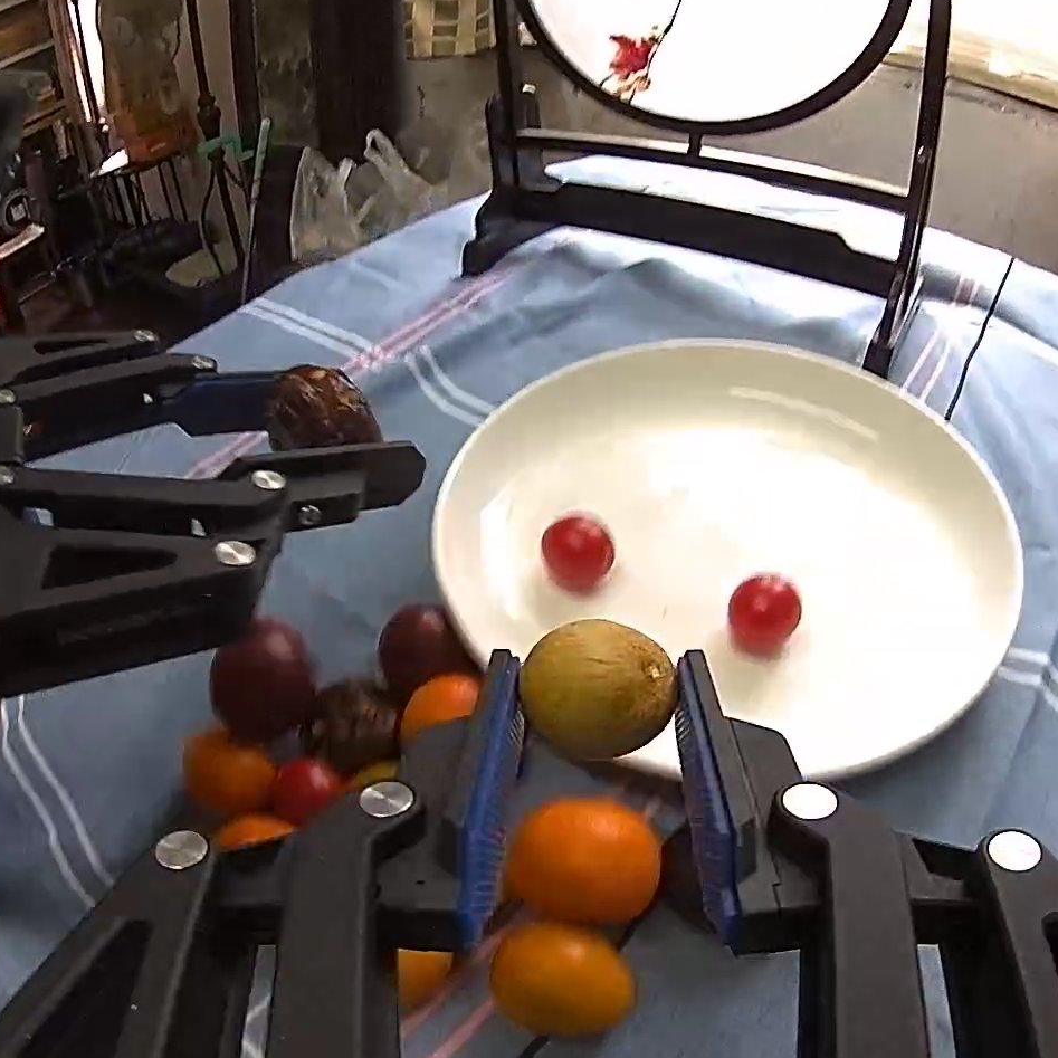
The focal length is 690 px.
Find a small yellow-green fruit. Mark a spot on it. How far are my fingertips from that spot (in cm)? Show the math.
Where the fingertips would meet: pixel (605, 686), depth ≈ 12.9 cm
Small yellow-green fruit: pixel (599, 687), depth ≈ 10.8 cm
Forward = object depth - fingertip depth = 10.8 - 12.9 = -2.1 cm
Right of the fingertips ≈ -0.1 cm
Down from the fingertips ≈ -0.6 cm
Straight-line distance = √(forward² + right² + down²) = √((-2.1)² + (-0.1)² + (-0.6)²) = 2.2 cm
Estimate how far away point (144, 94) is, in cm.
184.7
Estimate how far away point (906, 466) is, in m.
0.325
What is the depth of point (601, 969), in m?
0.156
